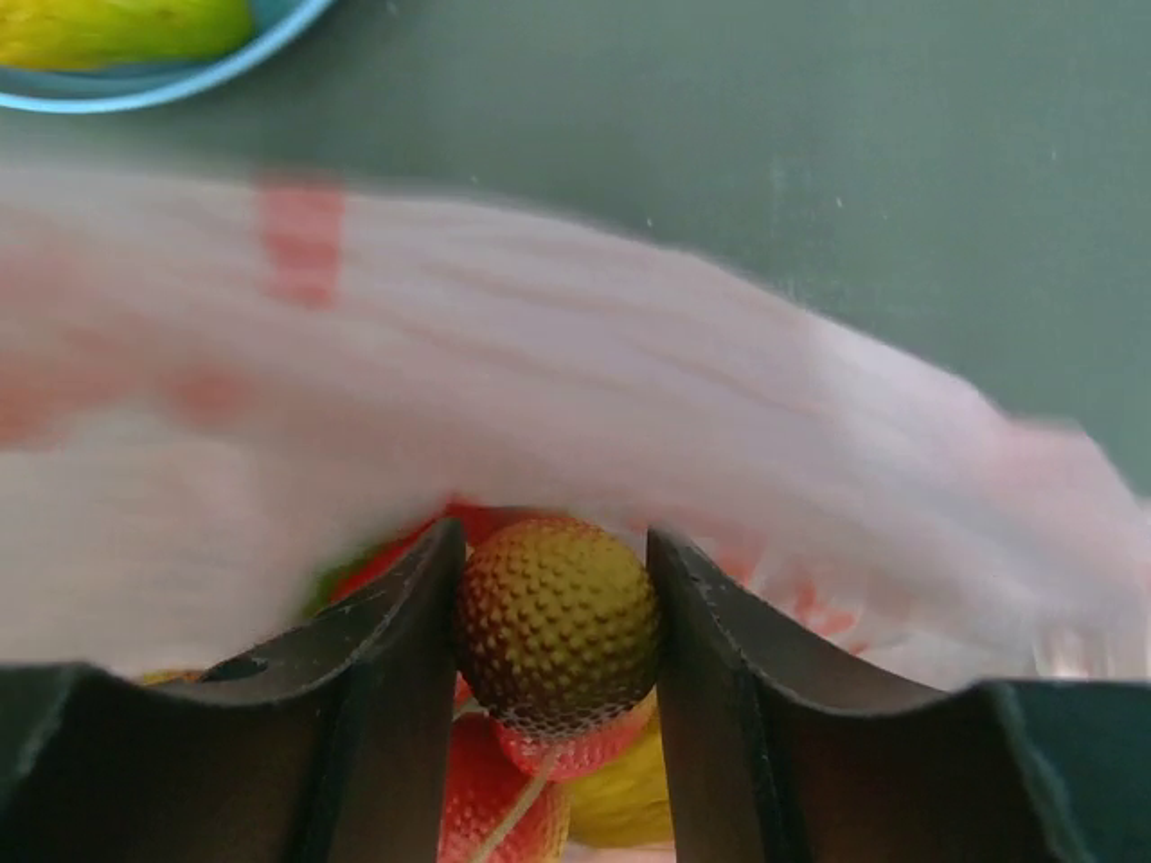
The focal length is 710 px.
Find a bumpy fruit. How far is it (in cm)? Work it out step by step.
Pixel: (558, 624)
Edge pixels: (506, 527), (603, 722)
Size in pixels = sqrt((603 - 506)^2 + (722 - 527)^2) = 218 px
Physical size: about 3.6 cm
Distance from the camera = focal length * physical size / size in pixels = 710 * 3.6 / 218 = 11.7 cm
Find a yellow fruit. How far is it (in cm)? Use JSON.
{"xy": [45, 35], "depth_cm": 16.5}
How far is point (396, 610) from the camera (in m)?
0.09
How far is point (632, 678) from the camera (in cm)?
11.4
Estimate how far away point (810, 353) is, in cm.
22.1
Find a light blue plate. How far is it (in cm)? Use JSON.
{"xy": [126, 88], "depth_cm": 18.6}
